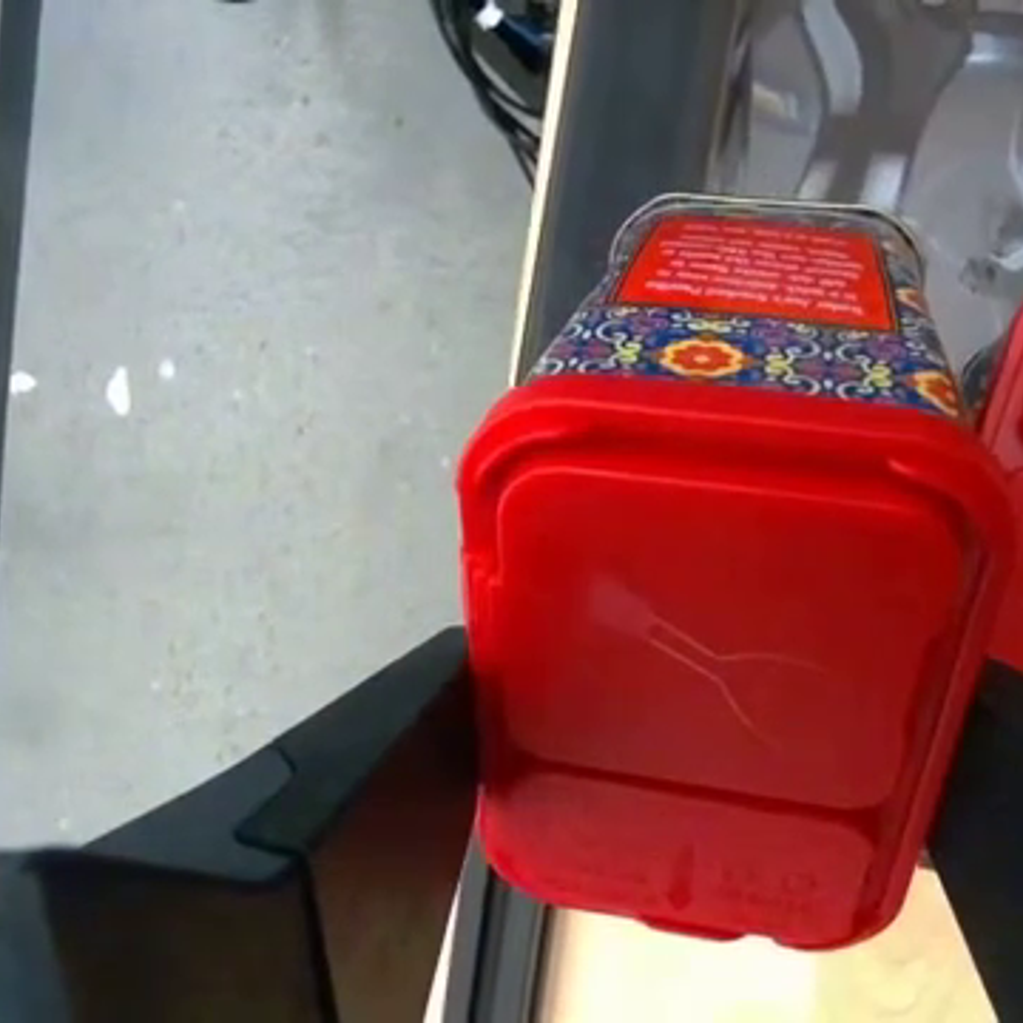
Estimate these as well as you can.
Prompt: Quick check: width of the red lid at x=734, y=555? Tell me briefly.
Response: Width-wise, the red lid at x=734, y=555 comes in at 45 mm.

